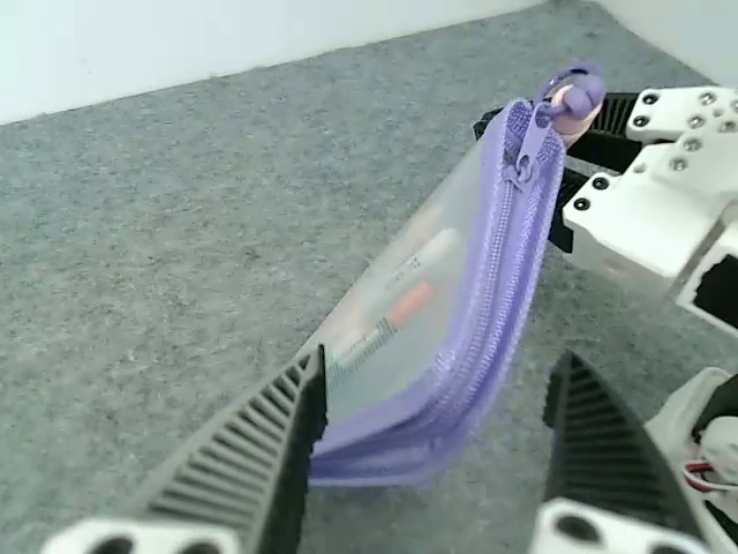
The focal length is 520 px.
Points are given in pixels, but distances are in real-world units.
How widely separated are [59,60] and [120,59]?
0.168 ft

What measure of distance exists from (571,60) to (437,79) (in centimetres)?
18.5

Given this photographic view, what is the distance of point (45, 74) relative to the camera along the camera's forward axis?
0.462 metres

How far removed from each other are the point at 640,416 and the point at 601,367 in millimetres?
38

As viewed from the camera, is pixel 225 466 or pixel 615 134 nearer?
pixel 225 466

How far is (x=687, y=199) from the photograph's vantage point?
0.172 meters

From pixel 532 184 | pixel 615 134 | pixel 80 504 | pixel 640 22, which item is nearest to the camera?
pixel 532 184

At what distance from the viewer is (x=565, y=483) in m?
0.087

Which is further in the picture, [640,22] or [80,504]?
[640,22]

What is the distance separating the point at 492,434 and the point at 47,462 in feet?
0.848

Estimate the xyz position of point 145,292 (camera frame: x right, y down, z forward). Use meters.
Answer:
(-0.156, 0.010, 0.368)

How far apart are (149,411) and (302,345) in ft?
0.329

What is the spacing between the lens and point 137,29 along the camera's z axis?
47.8 cm

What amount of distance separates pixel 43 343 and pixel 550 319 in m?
0.348

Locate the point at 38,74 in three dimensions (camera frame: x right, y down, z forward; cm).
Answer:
(-29.1, -17.9, 46.0)

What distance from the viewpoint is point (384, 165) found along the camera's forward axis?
481mm

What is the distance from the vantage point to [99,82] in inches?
19.39

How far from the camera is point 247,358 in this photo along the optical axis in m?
0.342

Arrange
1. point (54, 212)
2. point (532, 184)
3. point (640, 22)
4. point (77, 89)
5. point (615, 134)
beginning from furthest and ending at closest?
point (640, 22)
point (77, 89)
point (54, 212)
point (615, 134)
point (532, 184)

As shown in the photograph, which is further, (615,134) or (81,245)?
(81,245)

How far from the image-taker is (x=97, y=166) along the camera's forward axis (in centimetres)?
44.6

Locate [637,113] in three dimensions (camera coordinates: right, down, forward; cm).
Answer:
(10.1, -6.1, 19.6)

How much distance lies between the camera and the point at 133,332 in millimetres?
347
